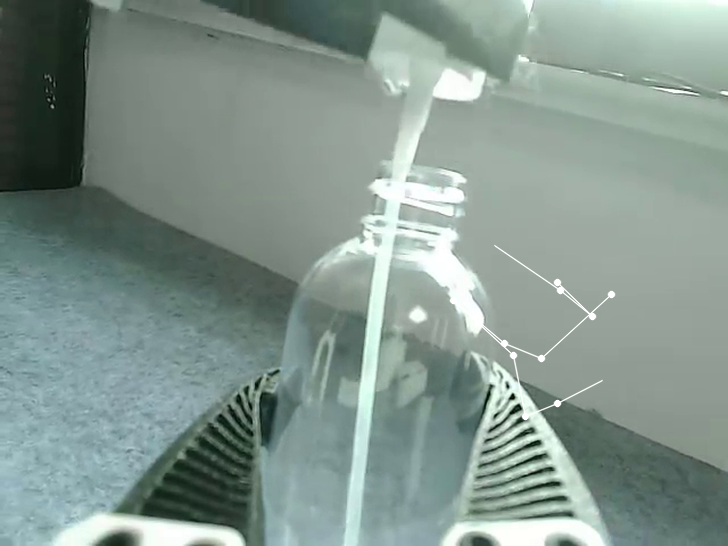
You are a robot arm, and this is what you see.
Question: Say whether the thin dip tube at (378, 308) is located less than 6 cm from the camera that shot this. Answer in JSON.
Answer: {"value": false}

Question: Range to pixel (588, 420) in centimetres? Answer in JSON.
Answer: {"value_cm": 44.5}

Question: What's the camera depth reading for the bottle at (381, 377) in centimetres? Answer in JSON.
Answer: {"value_cm": 10.2}

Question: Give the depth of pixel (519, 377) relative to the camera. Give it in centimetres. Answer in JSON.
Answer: {"value_cm": 48.2}

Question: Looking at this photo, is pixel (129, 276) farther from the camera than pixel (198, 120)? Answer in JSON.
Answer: {"value": false}

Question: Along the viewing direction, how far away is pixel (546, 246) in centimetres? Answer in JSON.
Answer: {"value_cm": 44.8}

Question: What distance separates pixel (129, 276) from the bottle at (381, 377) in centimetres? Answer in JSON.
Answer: {"value_cm": 47.0}

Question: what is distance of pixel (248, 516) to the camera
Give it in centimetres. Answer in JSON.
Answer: {"value_cm": 8.0}

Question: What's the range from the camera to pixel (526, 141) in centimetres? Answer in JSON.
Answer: {"value_cm": 43.7}

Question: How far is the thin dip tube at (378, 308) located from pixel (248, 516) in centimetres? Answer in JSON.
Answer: {"value_cm": 4.2}

